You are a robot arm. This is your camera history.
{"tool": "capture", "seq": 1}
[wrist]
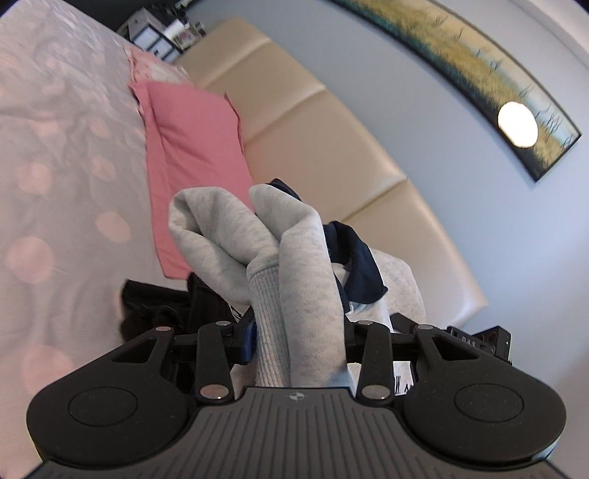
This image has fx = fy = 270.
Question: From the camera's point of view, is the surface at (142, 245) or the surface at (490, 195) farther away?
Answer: The surface at (490, 195)

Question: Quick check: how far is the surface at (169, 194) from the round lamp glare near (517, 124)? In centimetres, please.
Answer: About 111.5 centimeters

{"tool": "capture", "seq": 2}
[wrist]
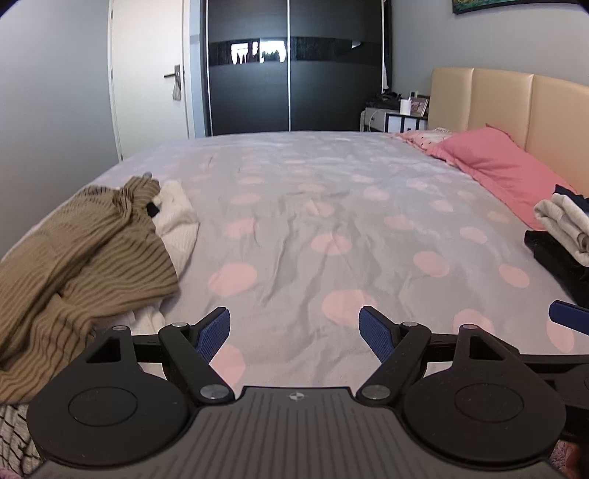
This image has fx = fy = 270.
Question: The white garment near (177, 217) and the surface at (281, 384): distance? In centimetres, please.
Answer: About 35.5 centimeters

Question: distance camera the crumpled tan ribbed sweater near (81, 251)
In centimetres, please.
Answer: About 29.1 centimeters

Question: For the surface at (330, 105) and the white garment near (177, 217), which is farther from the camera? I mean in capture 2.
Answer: The surface at (330, 105)

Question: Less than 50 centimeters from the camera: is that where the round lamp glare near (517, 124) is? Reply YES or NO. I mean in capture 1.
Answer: NO

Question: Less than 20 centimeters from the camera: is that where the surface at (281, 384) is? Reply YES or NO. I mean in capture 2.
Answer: NO

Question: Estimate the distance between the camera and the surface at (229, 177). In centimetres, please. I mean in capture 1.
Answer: About 70.9 centimeters

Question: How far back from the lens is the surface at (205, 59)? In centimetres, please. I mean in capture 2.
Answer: About 200.1 centimeters

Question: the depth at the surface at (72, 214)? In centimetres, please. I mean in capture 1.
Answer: About 32.0 centimeters

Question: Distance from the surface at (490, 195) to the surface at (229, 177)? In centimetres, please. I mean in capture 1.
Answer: About 83.0 centimeters

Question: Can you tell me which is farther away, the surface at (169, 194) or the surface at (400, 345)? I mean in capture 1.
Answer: The surface at (169, 194)

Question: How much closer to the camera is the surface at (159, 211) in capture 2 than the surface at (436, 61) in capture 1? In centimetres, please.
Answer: 33.9 centimeters

